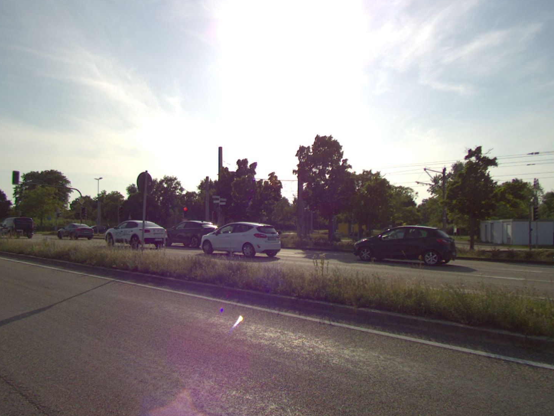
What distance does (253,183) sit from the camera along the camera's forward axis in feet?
93.7

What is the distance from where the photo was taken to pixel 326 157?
29693 mm

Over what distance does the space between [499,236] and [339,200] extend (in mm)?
27923

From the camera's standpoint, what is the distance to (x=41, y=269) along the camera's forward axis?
10.3m

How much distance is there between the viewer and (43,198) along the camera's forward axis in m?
66.6

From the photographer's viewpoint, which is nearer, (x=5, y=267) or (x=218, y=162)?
(x=5, y=267)

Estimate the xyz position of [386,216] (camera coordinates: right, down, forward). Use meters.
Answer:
(6.58, 0.48, 23.88)

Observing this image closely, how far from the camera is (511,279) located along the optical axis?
10.6 m

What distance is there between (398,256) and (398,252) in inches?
8.4

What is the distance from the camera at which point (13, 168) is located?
1398 inches

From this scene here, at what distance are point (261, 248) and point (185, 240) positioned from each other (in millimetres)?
9228

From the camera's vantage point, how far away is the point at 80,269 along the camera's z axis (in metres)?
10.2

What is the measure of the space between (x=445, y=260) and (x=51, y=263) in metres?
13.4

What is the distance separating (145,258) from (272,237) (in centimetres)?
661

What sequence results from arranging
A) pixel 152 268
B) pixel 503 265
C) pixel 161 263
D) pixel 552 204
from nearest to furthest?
1. pixel 152 268
2. pixel 161 263
3. pixel 503 265
4. pixel 552 204

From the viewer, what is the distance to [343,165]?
2903 cm

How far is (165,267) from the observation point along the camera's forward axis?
28.4 feet

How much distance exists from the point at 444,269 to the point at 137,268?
374 inches

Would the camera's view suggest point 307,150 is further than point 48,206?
No

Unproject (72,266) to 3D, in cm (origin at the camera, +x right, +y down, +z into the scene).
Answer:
(-606, 168, 1077)

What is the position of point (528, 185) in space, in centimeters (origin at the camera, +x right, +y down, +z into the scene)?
(1450, -125, 2370)

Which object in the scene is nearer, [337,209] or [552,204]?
[337,209]

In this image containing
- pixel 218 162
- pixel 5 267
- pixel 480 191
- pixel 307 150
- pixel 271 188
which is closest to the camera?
pixel 5 267
